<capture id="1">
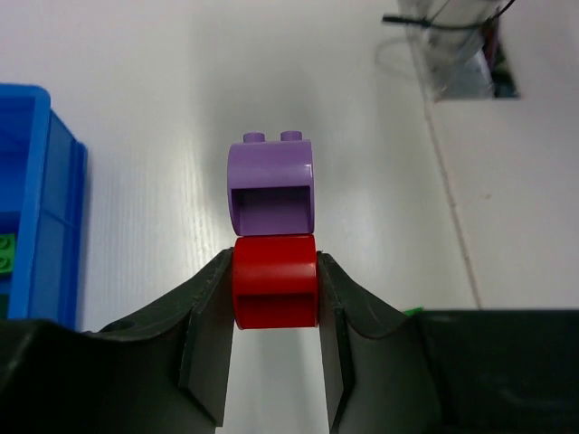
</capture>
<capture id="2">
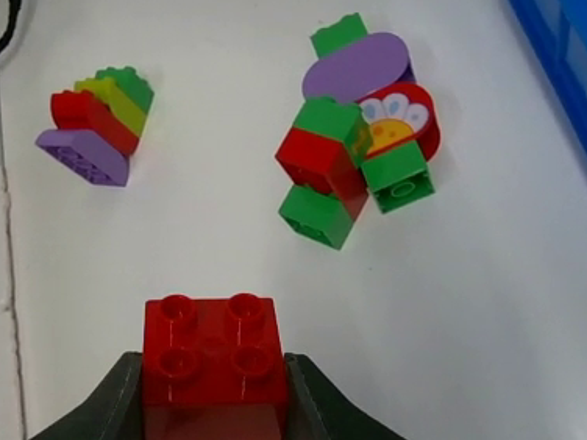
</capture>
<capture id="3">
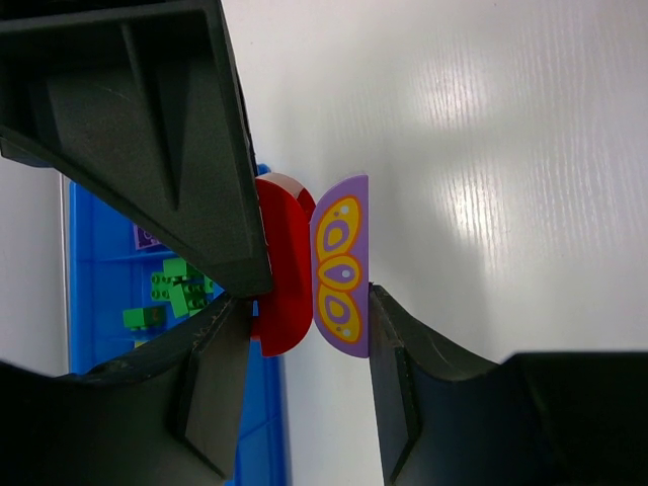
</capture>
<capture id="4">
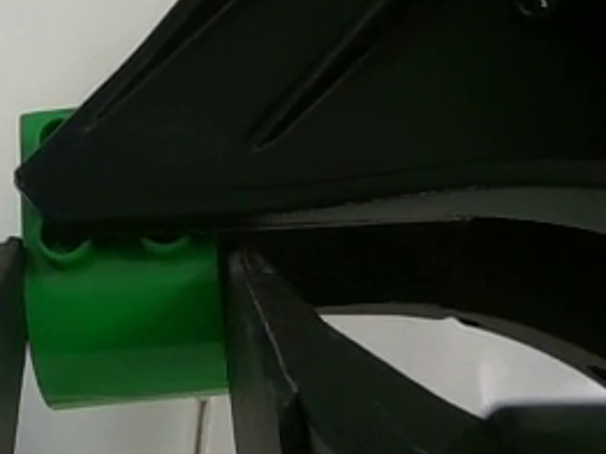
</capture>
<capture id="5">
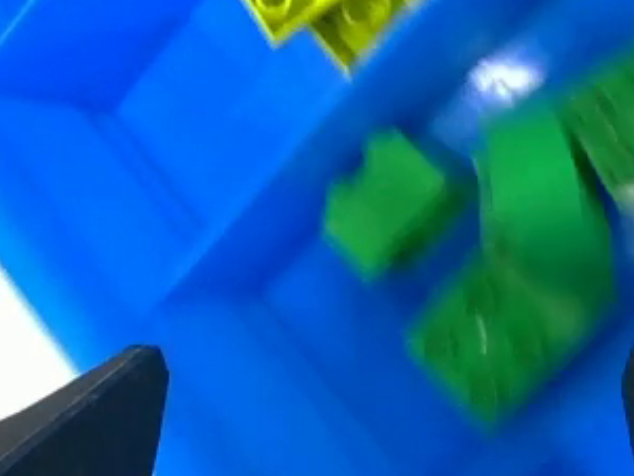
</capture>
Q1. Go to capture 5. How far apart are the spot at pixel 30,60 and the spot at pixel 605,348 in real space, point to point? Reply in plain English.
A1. It comes to 17.4 cm.

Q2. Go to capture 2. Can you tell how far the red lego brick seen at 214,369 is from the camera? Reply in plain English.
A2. Roughly 13.0 cm.

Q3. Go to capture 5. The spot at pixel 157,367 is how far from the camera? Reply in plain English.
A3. The spot at pixel 157,367 sits about 15.1 cm away.

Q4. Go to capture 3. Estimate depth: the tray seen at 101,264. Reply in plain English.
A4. I'd say 42.2 cm.

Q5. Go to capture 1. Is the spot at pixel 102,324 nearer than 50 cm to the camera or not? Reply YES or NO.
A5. YES.

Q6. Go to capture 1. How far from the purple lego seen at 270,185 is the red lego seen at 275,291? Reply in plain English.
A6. Roughly 3.9 cm.

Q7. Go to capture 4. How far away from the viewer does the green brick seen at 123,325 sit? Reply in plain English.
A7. The camera is 14.2 cm from the green brick seen at 123,325.

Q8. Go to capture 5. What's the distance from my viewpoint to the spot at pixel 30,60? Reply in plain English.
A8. Looks like 23.7 cm.

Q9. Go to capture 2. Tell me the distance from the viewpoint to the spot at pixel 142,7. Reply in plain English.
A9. The camera is 49.8 cm from the spot at pixel 142,7.

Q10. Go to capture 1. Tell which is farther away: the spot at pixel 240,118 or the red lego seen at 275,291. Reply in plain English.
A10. the spot at pixel 240,118

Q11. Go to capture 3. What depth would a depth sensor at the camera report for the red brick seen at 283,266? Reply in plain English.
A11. It's roughly 13.4 cm from the lens.

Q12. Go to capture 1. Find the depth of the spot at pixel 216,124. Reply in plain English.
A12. Estimated at 36.8 cm.

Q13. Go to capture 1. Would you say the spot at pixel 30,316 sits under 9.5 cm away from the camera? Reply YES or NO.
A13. NO.

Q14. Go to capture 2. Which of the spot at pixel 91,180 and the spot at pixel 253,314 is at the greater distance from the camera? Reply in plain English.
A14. The farther one is the spot at pixel 91,180.

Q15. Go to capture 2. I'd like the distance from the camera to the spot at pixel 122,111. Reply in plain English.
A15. Around 42.7 cm.

